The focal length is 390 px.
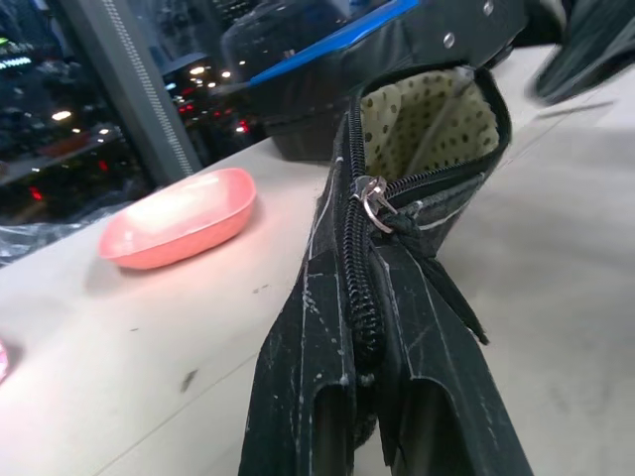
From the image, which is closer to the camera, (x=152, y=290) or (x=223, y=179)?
(x=152, y=290)

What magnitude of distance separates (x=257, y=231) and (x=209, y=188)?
0.105 m

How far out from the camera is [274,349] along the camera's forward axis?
6.2cm

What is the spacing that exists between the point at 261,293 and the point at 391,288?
212 mm

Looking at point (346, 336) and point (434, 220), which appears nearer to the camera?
point (346, 336)

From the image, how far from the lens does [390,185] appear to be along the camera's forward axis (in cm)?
10.2

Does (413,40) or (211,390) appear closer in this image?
(211,390)

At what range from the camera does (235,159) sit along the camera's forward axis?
0.597 m

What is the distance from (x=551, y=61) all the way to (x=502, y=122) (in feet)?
0.110

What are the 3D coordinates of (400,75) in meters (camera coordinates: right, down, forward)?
(0.033, -0.065, 0.156)

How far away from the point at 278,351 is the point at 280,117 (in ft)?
1.424

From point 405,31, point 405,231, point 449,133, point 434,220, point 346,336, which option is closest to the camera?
point 346,336

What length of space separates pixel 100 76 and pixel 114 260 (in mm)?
580

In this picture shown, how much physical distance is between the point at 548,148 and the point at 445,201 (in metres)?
0.272

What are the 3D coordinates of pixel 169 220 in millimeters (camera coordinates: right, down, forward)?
(-155, -18, 411)

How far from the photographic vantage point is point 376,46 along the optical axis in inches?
14.50

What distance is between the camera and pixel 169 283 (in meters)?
0.323

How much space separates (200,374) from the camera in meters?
0.217

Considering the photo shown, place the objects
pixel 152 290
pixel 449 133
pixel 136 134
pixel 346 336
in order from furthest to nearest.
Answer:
1. pixel 136 134
2. pixel 152 290
3. pixel 449 133
4. pixel 346 336

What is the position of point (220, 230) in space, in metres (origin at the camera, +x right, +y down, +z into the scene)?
(-0.083, -0.007, 0.337)

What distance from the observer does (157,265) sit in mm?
336

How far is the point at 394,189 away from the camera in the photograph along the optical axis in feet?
0.332

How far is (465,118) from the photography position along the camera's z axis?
15.0 cm
